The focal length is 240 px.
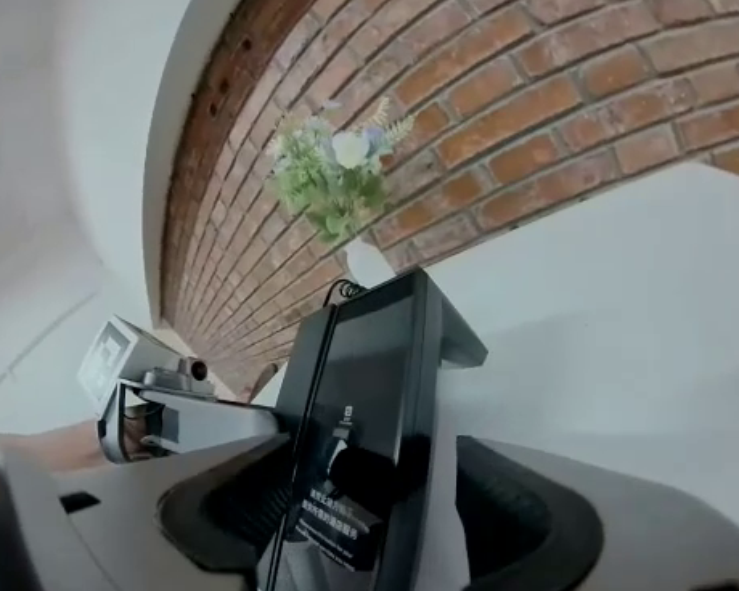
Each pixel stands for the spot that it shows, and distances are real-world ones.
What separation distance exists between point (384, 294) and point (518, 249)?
312 mm

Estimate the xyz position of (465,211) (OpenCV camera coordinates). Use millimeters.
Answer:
(164, -147, 398)

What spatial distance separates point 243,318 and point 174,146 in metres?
0.733

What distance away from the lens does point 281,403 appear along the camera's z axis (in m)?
0.123

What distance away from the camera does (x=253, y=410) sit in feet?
0.406

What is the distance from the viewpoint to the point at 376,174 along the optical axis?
1.155 ft

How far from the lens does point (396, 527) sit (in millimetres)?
63

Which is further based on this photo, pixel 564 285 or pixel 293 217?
pixel 293 217

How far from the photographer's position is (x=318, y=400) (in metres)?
0.108

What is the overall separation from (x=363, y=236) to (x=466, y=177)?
0.776ft

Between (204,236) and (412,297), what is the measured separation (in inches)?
38.36

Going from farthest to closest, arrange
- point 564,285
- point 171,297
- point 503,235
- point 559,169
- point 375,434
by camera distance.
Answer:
point 171,297 → point 503,235 → point 559,169 → point 564,285 → point 375,434

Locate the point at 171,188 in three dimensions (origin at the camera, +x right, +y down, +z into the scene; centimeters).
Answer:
(-73.8, -41.9, 73.2)

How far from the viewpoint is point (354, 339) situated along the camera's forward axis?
0.116m

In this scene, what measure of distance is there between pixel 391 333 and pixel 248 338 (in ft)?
3.949

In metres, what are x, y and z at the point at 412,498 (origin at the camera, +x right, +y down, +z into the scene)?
(0.016, 0.075, 0.072)

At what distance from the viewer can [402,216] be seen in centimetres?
45.4

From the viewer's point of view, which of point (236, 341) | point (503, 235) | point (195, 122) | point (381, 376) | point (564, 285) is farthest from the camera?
point (236, 341)

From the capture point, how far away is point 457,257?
1.436 feet

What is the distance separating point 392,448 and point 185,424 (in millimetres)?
132

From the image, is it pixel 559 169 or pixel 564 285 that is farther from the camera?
pixel 559 169

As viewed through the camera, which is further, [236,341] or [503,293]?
[236,341]

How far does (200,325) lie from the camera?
4.763 ft
